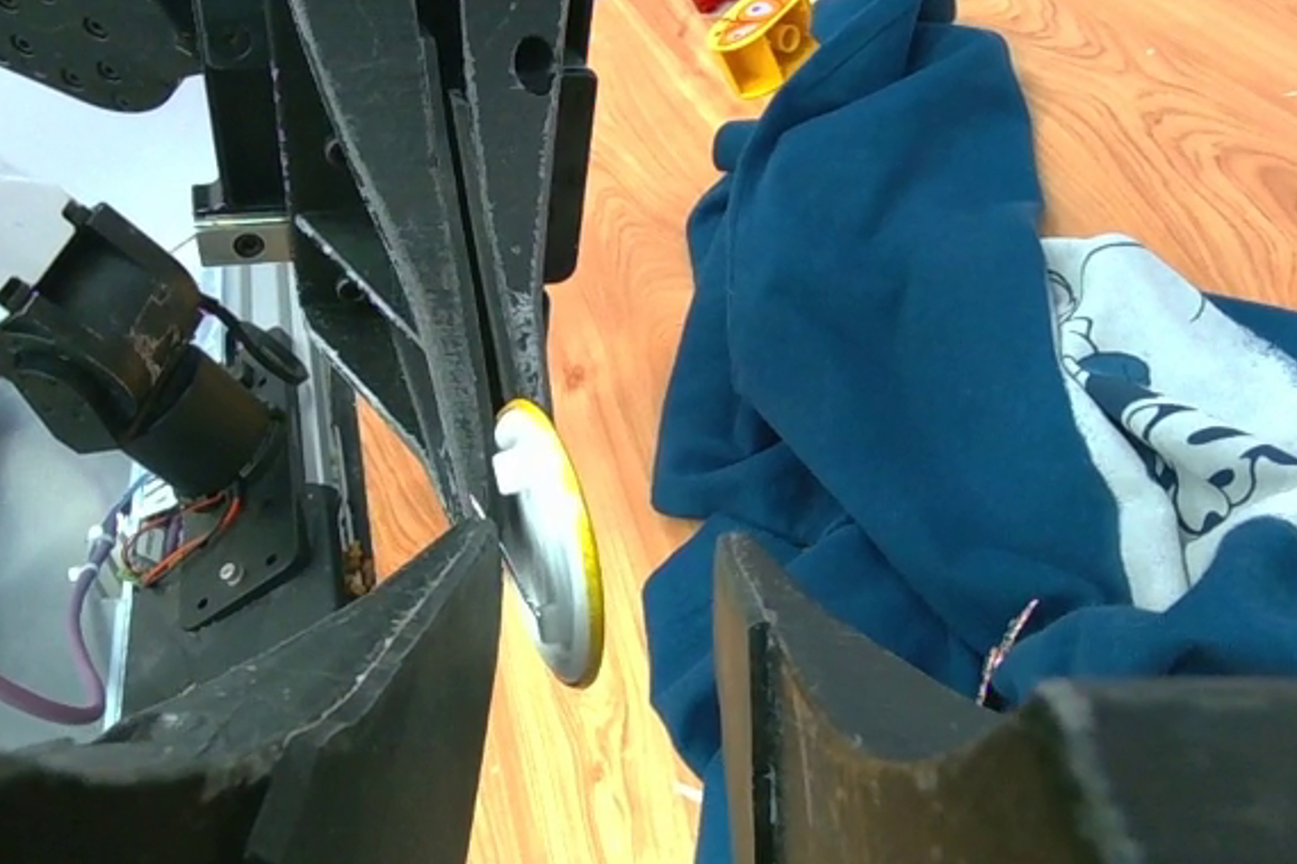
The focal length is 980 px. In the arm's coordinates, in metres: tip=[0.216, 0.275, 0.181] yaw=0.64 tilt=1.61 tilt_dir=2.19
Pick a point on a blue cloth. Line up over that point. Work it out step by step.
Blue cloth: pixel (965, 395)
Spot straight below the gripper: (605, 543)
Gap right in the image ≈ 0.054 m
Gap up in the image ≈ 0.127 m
Image right, in the arm's axes = (cos(yaw), sin(yaw)) = (cos(0.64), sin(0.64)) = (0.802, 0.597)
Image up, in the arm's axes = (-sin(yaw), cos(yaw)) = (-0.597, 0.802)
Move = gap right × image right + gap up × image up = 0.054 × (0.802, 0.597) + 0.127 × (-0.597, 0.802) = (-0.033, 0.134) m
Target = tip + move = (0.216, 0.275) + (-0.033, 0.134) = (0.183, 0.409) m
Length of the move = √((-0.033)² + 0.134²) = 0.138 m
Lined up before the move (within 0.02 m)? 0.138 ≥ 0.02, so no
